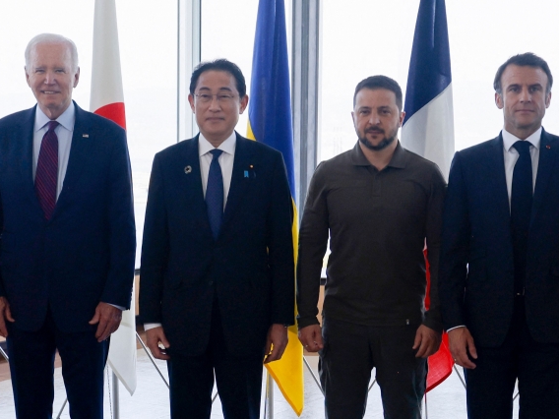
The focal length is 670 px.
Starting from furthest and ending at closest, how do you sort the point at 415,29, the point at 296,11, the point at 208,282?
the point at 296,11 → the point at 415,29 → the point at 208,282

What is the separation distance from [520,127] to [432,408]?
92.8 inches

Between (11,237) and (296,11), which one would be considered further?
(296,11)

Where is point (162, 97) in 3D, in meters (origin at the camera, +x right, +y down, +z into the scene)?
(-1.02, -0.98, 5.91)

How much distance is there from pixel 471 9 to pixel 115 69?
9.78 ft

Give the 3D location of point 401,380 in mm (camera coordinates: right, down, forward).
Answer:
(438, 615, 2412)

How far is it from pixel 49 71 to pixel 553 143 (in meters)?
1.81

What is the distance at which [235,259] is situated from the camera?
7.75ft

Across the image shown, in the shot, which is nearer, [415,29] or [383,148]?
[383,148]

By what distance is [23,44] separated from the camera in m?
4.95

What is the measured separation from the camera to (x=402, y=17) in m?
5.37

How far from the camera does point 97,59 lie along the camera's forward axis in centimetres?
328

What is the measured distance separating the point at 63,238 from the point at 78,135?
381mm

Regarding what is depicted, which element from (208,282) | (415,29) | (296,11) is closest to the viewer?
(208,282)

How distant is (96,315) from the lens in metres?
2.40

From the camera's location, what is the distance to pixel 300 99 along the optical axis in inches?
223

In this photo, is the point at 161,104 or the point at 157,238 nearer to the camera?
the point at 157,238

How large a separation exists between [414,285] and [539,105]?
2.55ft

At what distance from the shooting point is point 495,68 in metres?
5.00

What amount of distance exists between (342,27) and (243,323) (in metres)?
3.84

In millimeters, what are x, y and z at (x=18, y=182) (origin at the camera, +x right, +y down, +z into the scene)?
(-919, -95, 2381)

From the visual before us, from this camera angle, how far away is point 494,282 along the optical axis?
7.45ft

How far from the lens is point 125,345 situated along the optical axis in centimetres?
336
